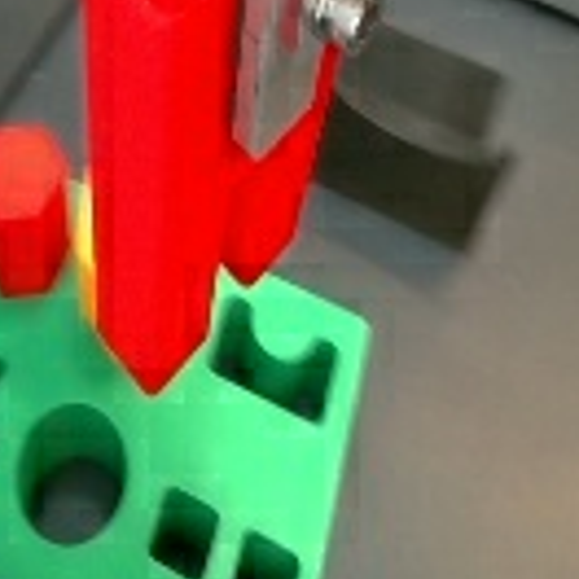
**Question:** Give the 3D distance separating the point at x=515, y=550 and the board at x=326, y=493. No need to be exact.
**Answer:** 12cm.

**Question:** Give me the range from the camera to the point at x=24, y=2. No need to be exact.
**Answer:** 48cm.

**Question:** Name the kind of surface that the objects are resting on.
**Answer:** A plain gray surface

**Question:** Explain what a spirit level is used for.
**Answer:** A spirit level is used to check whether a surface is horizontal or vertical.

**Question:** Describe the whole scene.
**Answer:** A green board with round, square and notched openings sits on a gray surface, with red pointed gripper fingers above it. A red faceted piece is at the left edge, and a bit of something yellow shows behind the fingers. A dark block with a curved cutout lies at the upper right.

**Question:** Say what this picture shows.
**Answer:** Red pointed gripper fingers hang over a green board with shaped holes, with a dark curved block lying nearby.

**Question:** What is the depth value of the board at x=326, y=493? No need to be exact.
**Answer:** 34cm.

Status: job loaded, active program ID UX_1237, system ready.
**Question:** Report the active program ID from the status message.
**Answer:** The active program ID is UX_1237.

